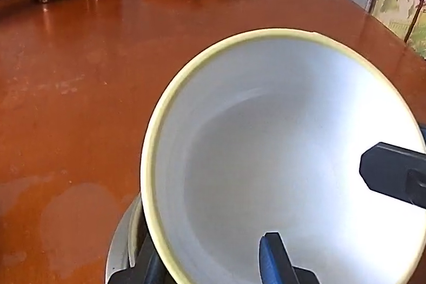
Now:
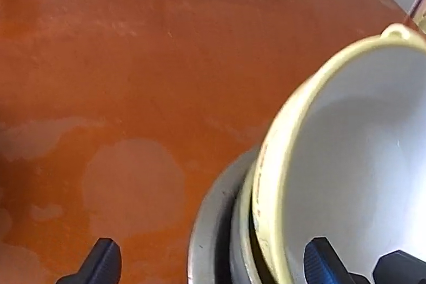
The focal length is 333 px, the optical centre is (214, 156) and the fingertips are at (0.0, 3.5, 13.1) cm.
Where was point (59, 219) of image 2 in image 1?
[24, 262]
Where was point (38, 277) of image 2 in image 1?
out of view
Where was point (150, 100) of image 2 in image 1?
[90, 148]
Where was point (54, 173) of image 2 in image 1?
[17, 225]
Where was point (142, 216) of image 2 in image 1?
[87, 248]
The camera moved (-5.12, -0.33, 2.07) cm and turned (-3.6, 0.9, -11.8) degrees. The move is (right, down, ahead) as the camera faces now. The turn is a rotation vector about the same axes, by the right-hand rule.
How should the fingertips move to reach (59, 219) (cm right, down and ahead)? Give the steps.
Match in image 1: (24, 262)
Lens distortion: too large to triangulate
Depth by eye ≈ 15.5 cm
Right of the camera ≈ -8.0 cm
Down from the camera ≈ 3.3 cm
From the fingertips = (right, down, depth) − fingertips = (-8.0, 3.3, 15.5) − (0.0, 3.5, 13.1) = (-8.0, -0.2, 2.4) cm
Would the fingertips close on that exact spot? no
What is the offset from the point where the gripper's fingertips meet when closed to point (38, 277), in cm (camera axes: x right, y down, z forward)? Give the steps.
Match in image 1: out of view, so can't triangulate
Depth by eye ≈ 13.5 cm
Right of the camera ≈ -8.4 cm
Down from the camera ≈ 5.8 cm
From the fingertips = (right, down, depth) − fingertips = (-8.4, 5.8, 13.5) − (0.0, 3.5, 13.1) = (-8.4, 2.3, 0.4) cm
Would the fingertips close on that exact spot? no
